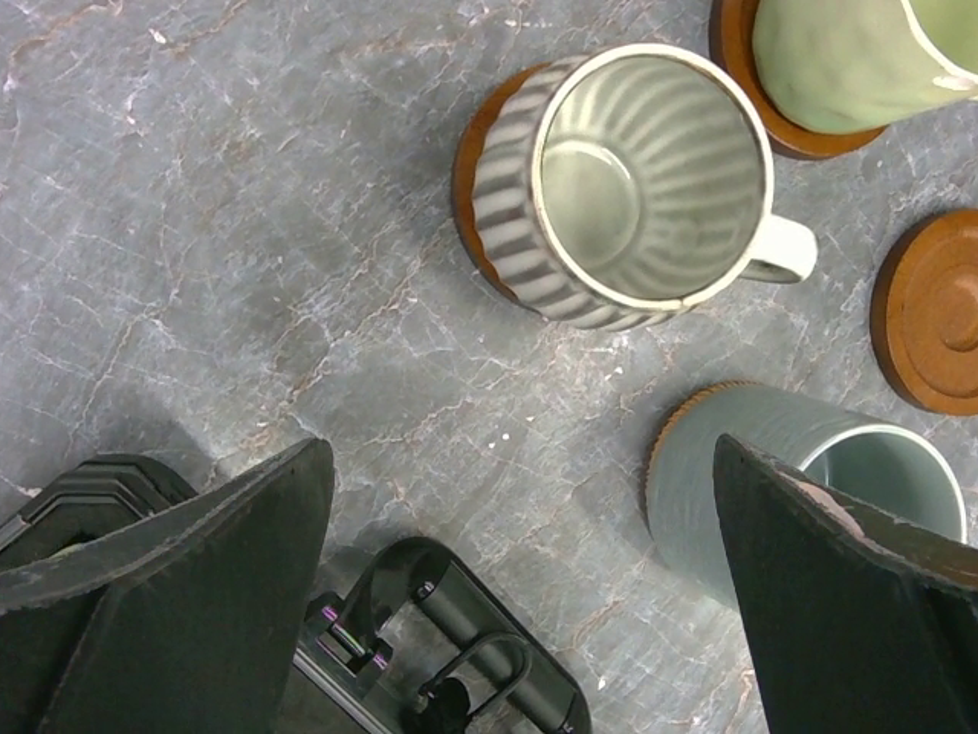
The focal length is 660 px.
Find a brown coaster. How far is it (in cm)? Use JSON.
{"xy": [961, 297], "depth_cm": 35.2}
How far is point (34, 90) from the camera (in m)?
0.239
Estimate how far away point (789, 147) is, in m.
0.312
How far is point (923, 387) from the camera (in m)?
0.344
